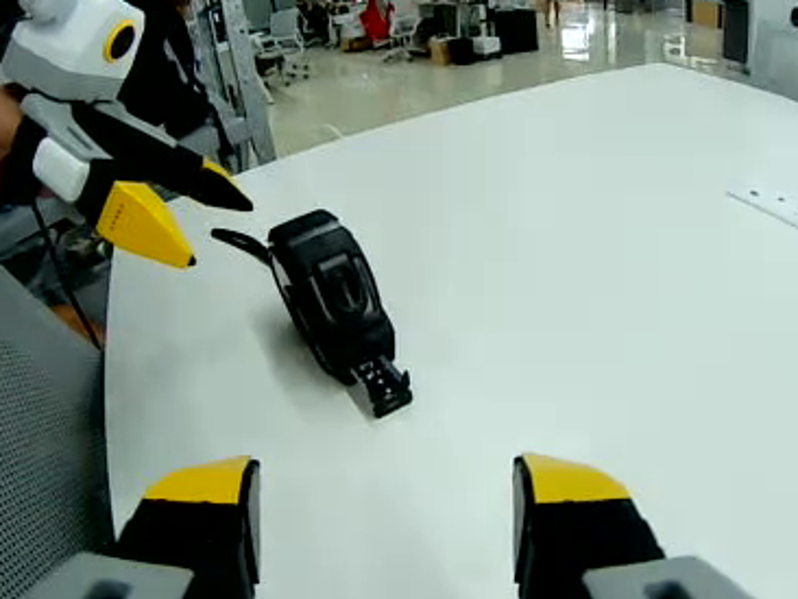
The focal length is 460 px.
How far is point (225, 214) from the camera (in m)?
0.486
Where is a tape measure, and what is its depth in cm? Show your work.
Pixel: (334, 292)
Endpoints: (275, 227), (412, 391)
Apparent span = sqrt((412 - 275)^2 + (391 - 227)^2) = 214 px
Physical span: about 11.8 cm
Depth = focal length * physical span / apparent span = 460 * 11.8 / 214 = 25.4 cm
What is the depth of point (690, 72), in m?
0.806
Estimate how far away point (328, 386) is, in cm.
26.1
